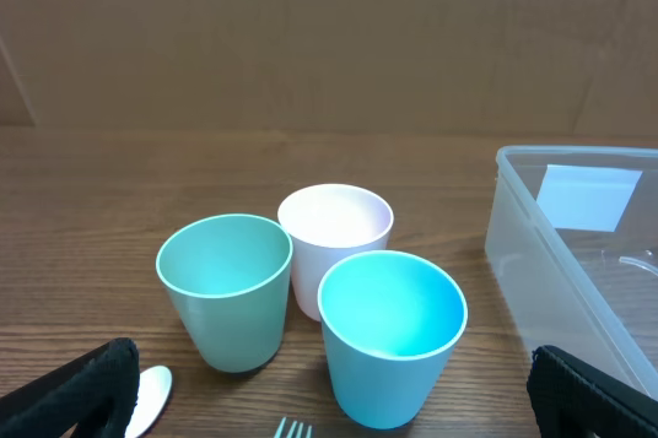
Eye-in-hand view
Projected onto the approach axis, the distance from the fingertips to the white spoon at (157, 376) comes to 4.4 inches.
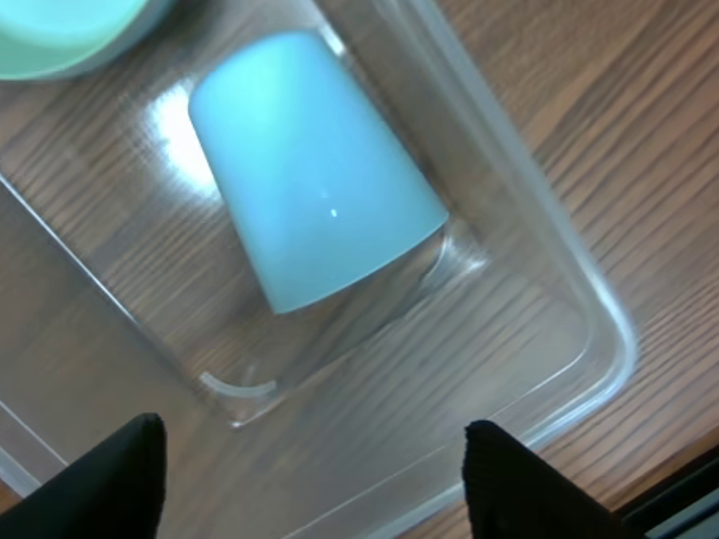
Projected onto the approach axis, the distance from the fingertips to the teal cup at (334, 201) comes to 3.3 inches.
